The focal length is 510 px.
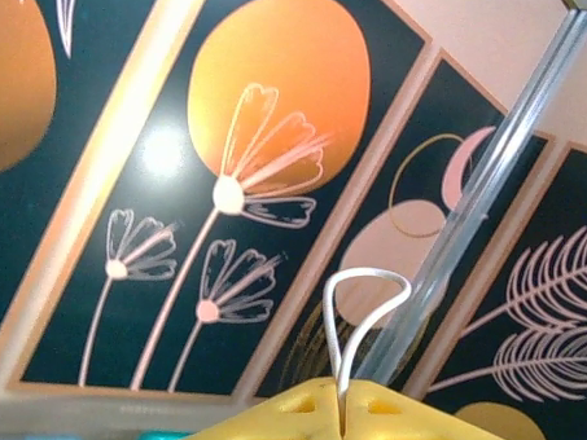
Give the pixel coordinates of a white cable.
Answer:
(369, 275)

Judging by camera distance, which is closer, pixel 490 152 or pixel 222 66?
pixel 222 66

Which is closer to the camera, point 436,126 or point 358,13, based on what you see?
point 358,13

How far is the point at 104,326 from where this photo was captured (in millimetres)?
641

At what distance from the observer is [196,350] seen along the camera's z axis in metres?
0.732

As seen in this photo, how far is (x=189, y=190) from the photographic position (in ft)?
2.052

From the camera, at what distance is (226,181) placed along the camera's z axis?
0.646 metres

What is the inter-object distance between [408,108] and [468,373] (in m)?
0.449

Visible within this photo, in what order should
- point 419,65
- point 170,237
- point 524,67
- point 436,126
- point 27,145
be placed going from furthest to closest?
point 524,67
point 436,126
point 419,65
point 170,237
point 27,145

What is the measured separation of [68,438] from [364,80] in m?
0.575

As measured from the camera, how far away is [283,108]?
64.4 centimetres

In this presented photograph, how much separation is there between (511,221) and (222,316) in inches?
19.87

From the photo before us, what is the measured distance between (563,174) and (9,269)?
2.590 ft

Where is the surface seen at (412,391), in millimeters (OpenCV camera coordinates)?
(214, 308, 905)

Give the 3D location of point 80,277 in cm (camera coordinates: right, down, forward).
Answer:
(-24.1, 6.6, 59.9)

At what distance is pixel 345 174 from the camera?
0.741m

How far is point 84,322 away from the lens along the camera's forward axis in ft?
2.051

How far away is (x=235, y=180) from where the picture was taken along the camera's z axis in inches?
25.64
